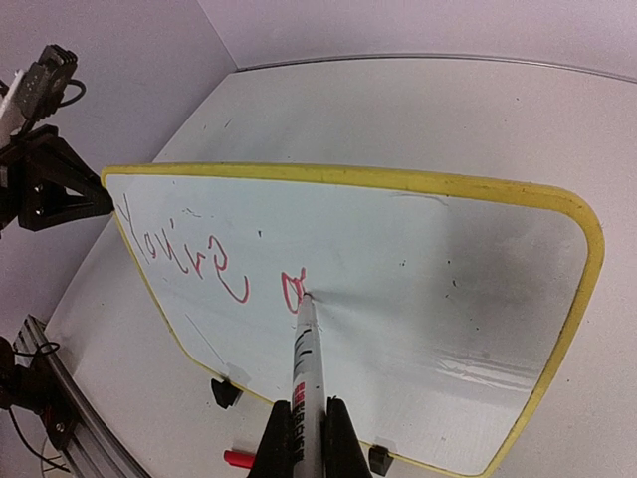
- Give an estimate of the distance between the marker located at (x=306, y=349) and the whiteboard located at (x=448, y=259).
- roughly 0.059 meters
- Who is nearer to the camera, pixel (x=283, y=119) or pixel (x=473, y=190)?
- pixel (x=473, y=190)
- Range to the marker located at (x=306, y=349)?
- roughly 0.120 meters
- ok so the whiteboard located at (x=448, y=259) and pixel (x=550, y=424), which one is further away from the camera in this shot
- pixel (x=550, y=424)
